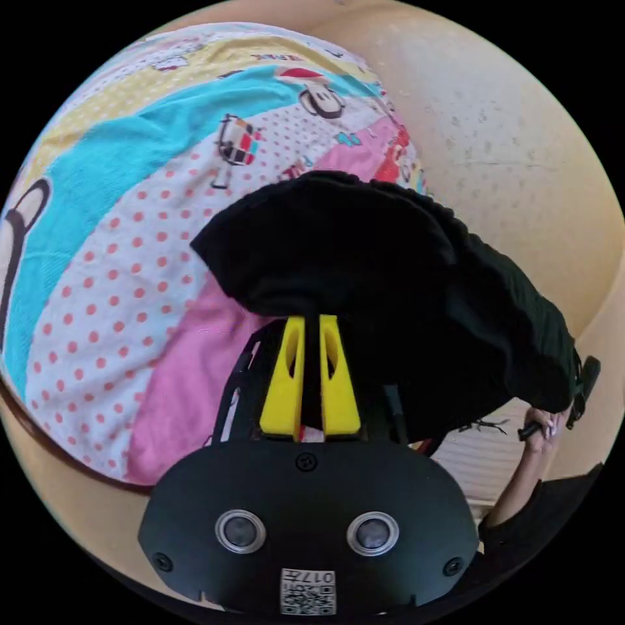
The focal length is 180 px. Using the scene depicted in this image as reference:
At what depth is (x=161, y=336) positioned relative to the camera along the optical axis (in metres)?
0.133

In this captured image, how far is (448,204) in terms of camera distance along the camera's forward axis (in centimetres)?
105.4

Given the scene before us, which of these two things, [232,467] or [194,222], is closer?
[232,467]

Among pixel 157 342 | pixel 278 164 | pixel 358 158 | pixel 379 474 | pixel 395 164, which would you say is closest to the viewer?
pixel 379 474

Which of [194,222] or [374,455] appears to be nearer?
[374,455]

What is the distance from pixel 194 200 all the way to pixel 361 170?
400 mm

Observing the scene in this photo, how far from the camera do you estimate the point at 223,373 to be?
0.180 metres

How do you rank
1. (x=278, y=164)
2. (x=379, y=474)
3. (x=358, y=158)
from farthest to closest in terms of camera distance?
(x=358, y=158)
(x=278, y=164)
(x=379, y=474)

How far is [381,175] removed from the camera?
1.430 ft

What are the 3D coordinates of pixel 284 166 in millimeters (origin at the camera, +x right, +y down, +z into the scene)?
(-45, -219, 207)

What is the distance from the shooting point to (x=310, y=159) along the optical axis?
23.9 centimetres

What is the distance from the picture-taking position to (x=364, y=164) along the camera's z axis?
1.180ft

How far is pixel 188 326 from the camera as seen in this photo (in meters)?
0.153

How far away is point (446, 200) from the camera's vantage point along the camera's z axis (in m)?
1.035

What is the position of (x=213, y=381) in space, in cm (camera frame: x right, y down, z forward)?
(-10.8, 6.5, 17.0)

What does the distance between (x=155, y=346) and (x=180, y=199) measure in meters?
0.141

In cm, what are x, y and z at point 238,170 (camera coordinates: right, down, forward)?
(-9.0, -17.5, 16.1)

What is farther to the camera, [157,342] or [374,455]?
[157,342]

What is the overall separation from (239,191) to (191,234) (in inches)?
3.08

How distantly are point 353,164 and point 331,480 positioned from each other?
0.498 metres

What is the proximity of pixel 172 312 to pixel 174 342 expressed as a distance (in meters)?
0.028

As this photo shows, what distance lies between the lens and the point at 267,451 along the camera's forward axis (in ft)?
0.158

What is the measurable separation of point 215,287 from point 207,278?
12mm
